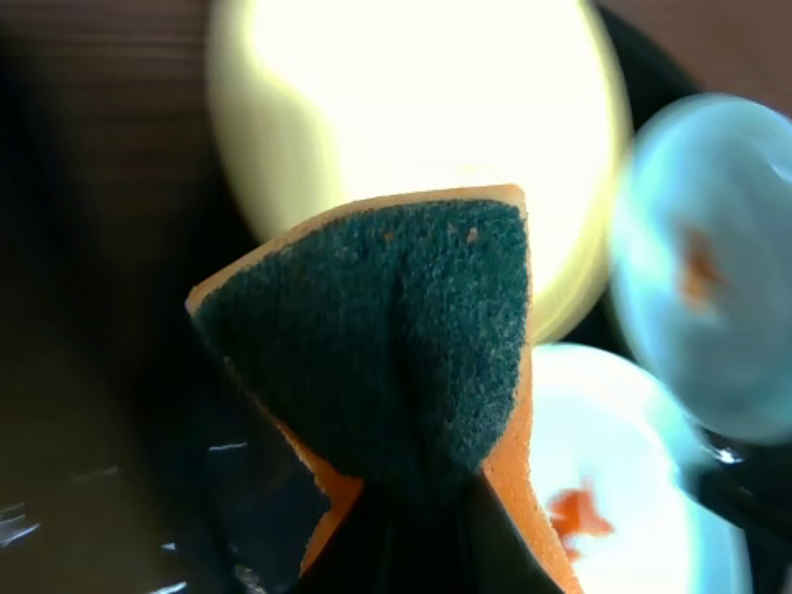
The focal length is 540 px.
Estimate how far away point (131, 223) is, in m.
0.173
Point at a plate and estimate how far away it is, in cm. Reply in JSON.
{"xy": [741, 248], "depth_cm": 32.6}
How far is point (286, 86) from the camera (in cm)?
19.3
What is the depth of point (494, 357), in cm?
7.8
